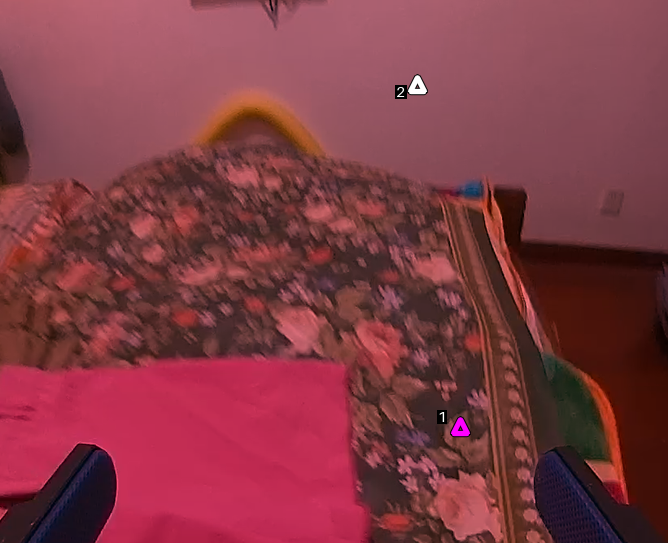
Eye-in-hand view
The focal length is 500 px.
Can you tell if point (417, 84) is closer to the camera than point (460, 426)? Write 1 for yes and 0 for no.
0

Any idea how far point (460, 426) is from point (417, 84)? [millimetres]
1307 mm.

